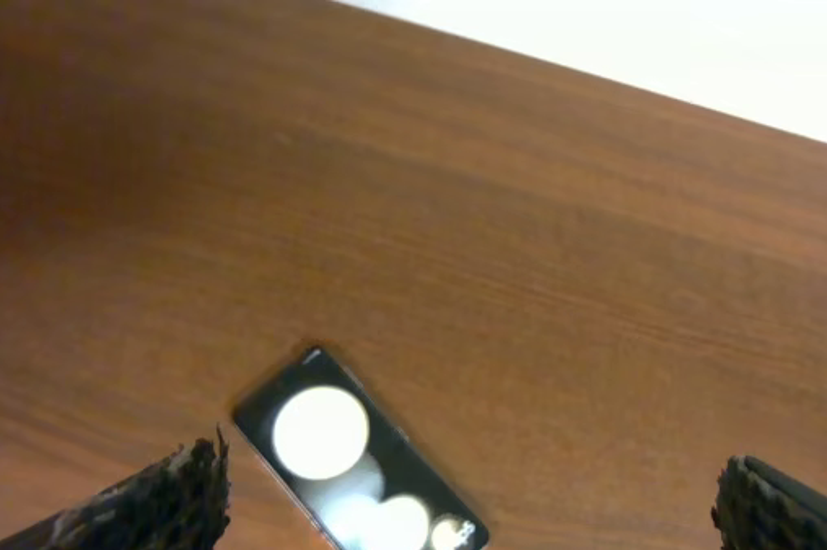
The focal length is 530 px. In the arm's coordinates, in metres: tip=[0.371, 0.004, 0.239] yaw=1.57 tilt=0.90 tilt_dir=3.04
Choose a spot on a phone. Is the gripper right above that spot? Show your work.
Phone: at (378, 501)
Spot straight below the gripper: (428, 524)
Offset right in the picture ≈ -0.031 m
Offset up in the picture ≈ 0.012 m
Picture right, in the arm's axes = (cos(yaw), sin(yaw)) = (cos(1.57), sin(1.57)) = (0.001, 1.000)
Picture up, in the arm's axes = (-sin(yaw), cos(yaw)) = (-1.000, 0.001)
Move = offset right × picture right + offset up × picture up = -0.031 × (0.001, 1.000) + 0.012 × (-1.000, 0.001) = (-0.012, -0.031) m
New position = tip + move = (0.371, 0.004) + (-0.012, -0.031) = (0.359, -0.027) m
Length of the move = √((-0.012)² + (-0.031)²) = 0.033 m
Lined up (within 0.02 m)? 0.033 ≥ 0.02, so no
